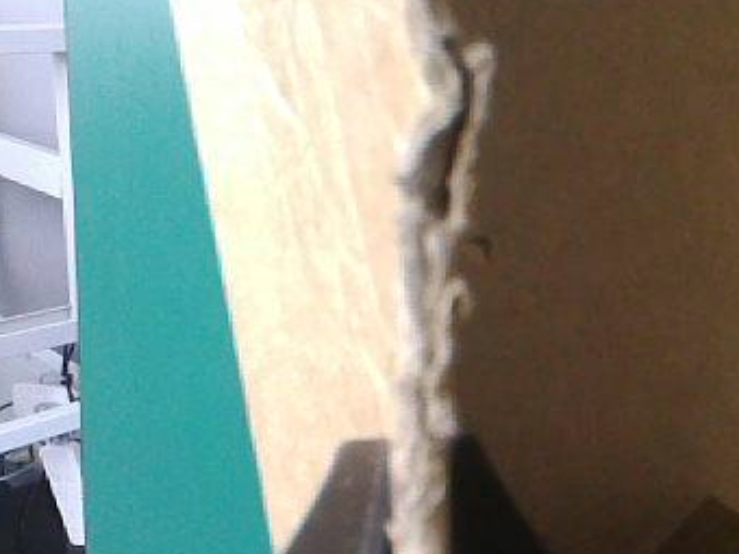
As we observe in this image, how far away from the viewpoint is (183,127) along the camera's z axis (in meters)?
0.520

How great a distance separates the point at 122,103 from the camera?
56.6cm

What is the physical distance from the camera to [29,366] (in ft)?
9.863

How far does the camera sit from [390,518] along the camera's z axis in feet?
0.322

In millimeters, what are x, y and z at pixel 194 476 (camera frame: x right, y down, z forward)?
(-93, 107, 582)

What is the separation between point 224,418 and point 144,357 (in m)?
0.086

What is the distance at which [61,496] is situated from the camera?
8.744 ft

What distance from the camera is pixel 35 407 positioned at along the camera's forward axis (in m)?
2.899

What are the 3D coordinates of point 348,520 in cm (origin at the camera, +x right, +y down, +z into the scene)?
(-0.2, 2.2, 9.7)

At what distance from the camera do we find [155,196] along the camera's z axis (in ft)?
1.829

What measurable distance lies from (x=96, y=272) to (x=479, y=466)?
1.817ft

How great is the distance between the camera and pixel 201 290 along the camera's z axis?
53.7cm

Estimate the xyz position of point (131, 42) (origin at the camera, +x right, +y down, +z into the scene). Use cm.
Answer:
(-12.0, -11.9, 54.4)

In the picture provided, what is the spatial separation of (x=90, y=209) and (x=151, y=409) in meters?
0.121

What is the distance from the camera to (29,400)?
292.0 cm
